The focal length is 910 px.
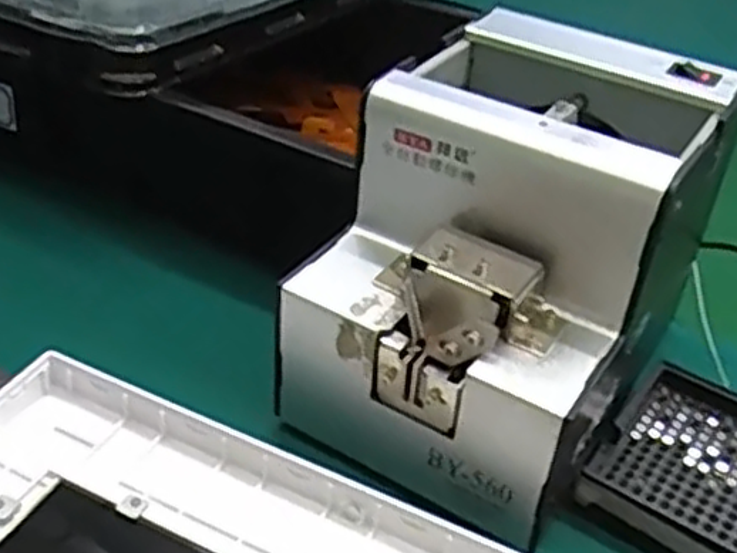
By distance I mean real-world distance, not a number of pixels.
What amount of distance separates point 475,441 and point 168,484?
12.4cm

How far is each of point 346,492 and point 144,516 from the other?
78 mm

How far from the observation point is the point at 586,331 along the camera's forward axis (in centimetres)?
35.0

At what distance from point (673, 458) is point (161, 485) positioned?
0.707 ft

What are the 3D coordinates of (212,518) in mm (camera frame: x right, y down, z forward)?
(-60, 93, 349)

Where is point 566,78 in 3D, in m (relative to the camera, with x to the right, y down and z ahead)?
(0.089, -0.089, 0.412)

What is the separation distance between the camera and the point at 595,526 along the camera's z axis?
1.214 ft

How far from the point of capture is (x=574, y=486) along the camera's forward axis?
0.378m

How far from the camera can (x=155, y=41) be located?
18.49 inches

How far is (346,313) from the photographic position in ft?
1.148

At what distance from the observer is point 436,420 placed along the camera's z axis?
13.67 inches

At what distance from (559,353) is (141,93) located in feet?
0.895

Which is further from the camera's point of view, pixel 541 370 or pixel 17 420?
pixel 17 420

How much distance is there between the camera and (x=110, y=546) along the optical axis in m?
1.126

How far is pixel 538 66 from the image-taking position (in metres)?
0.418

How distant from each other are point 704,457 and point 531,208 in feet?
0.459

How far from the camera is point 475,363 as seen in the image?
1.092ft

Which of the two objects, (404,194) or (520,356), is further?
(404,194)

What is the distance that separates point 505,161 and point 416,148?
0.039 metres

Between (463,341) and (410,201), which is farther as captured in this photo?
(410,201)

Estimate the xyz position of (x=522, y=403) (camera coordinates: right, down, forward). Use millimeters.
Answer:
(54, 45, 324)
